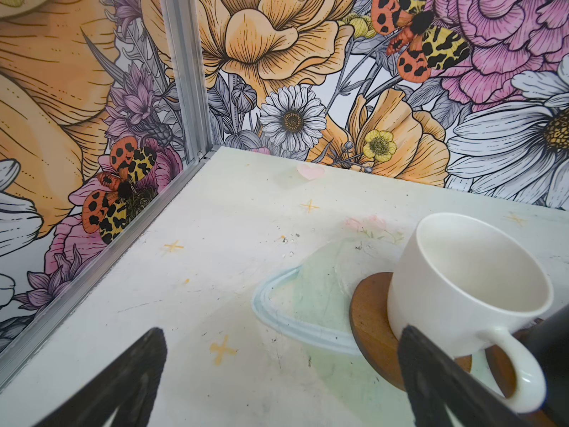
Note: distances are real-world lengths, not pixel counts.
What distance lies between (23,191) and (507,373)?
477 millimetres

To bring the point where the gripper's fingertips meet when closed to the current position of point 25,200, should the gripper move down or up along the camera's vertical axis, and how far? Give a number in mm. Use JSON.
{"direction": "up", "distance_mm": 60}

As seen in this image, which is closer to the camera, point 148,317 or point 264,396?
point 264,396

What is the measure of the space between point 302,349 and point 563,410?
7.82 inches

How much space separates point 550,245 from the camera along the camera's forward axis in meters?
0.346

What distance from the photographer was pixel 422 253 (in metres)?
0.163

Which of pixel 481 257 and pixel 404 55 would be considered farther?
pixel 404 55

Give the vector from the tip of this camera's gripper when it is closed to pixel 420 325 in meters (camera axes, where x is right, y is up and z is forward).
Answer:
(0.101, -0.028, 0.082)

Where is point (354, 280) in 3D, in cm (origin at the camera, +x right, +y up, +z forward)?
(8.2, -7.2, 28.2)

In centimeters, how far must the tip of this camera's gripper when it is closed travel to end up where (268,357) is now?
14.3

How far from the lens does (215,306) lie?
0.247m

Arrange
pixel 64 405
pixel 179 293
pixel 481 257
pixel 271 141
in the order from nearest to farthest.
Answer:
pixel 64 405 → pixel 481 257 → pixel 179 293 → pixel 271 141

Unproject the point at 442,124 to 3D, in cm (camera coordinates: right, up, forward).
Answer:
(26.5, 14.0, 39.8)

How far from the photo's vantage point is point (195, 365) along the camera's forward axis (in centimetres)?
21.0

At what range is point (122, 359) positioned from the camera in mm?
77

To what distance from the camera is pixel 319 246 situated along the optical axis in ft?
1.030

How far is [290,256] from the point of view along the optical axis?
0.301m

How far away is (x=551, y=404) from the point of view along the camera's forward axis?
0.630 ft

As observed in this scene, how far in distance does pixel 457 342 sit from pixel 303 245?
0.591ft

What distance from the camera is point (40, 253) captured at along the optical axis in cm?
26.3

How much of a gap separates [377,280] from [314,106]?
30.2 centimetres

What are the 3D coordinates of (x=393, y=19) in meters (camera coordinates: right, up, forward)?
(0.154, 0.258, 0.332)

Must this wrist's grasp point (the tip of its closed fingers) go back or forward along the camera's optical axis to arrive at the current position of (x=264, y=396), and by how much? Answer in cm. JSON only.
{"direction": "forward", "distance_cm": 10.2}

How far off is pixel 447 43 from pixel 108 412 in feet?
1.563

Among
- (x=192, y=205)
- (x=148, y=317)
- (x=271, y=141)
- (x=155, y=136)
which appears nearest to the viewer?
(x=148, y=317)

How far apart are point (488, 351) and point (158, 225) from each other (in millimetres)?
385

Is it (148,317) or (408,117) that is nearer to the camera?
(148,317)
